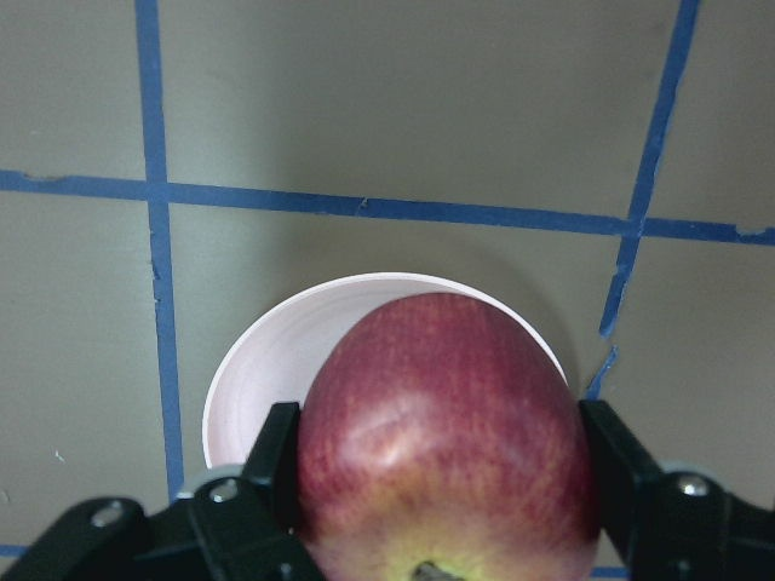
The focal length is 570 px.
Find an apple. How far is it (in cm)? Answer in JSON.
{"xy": [445, 469], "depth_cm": 11.2}
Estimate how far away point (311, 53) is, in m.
0.255
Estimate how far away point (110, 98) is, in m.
0.259
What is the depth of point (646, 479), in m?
0.111
